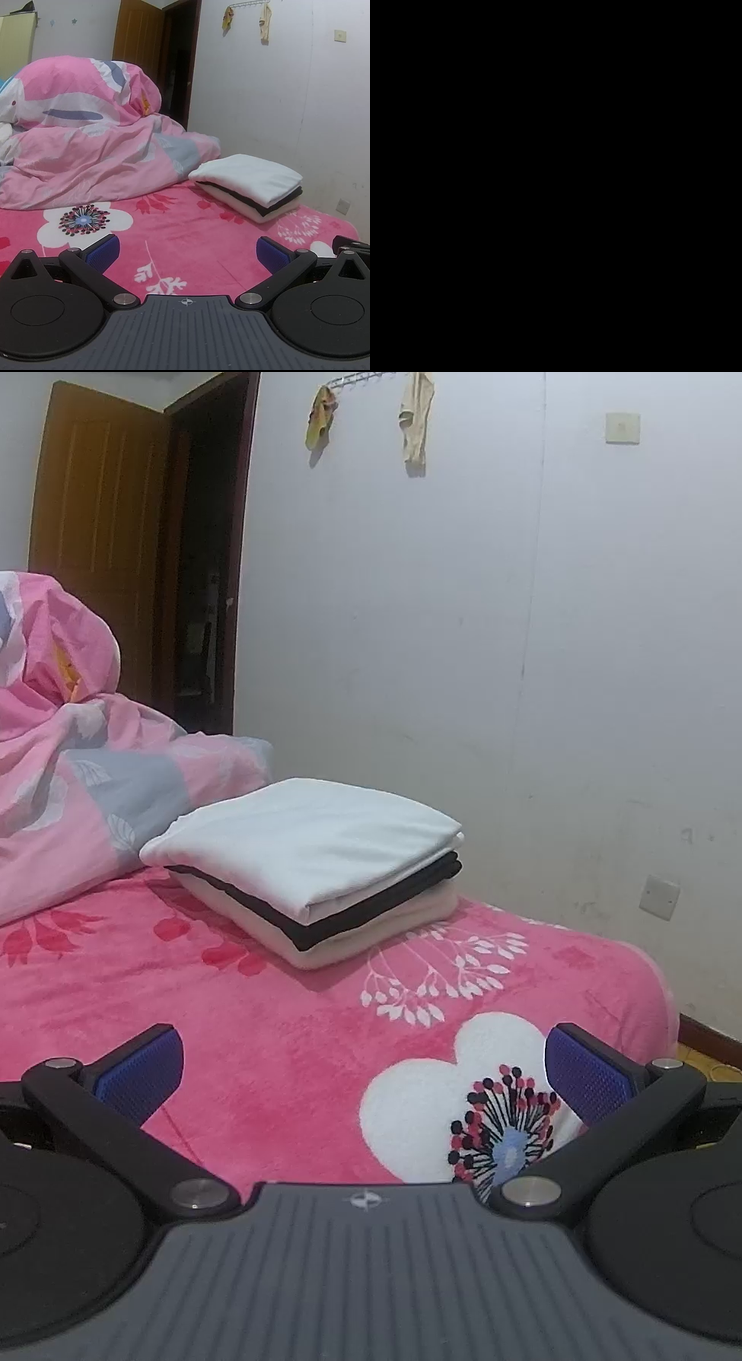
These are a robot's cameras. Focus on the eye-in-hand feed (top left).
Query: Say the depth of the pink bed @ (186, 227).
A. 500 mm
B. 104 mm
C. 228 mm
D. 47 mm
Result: A
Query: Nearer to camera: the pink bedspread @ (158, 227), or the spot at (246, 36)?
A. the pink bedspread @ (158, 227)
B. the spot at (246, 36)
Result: A
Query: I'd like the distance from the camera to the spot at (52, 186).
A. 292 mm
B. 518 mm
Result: B
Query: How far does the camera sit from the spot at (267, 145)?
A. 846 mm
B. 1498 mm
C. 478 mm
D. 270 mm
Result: B
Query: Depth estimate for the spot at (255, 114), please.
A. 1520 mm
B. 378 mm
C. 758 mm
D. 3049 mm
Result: A
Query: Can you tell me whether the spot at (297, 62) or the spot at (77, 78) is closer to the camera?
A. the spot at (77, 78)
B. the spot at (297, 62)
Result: A
